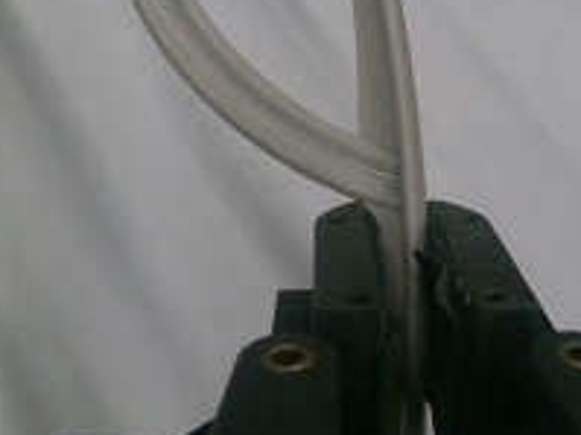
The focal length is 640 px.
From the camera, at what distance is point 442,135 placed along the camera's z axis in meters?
0.25

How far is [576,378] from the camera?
0.07m

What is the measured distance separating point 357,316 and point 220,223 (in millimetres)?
131

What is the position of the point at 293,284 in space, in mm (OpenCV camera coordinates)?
(1, 21, 202)

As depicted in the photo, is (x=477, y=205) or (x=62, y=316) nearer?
(x=62, y=316)

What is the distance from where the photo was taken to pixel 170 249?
7.72 inches

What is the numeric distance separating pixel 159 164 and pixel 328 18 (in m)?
0.10

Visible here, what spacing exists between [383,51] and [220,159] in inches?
4.75

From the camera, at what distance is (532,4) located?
0.31 m

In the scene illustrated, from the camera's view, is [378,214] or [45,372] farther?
[45,372]

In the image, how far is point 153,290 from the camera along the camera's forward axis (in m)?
0.19

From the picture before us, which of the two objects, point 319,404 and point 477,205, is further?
point 477,205

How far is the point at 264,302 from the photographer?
197 millimetres

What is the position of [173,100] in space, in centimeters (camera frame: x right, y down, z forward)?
(-3.9, -4.0, 22.1)

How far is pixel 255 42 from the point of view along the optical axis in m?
0.24

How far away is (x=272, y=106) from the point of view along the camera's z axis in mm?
98

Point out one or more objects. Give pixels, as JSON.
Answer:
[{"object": "hanger", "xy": [395, 159]}]

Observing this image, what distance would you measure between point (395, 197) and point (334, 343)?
2.8 cm
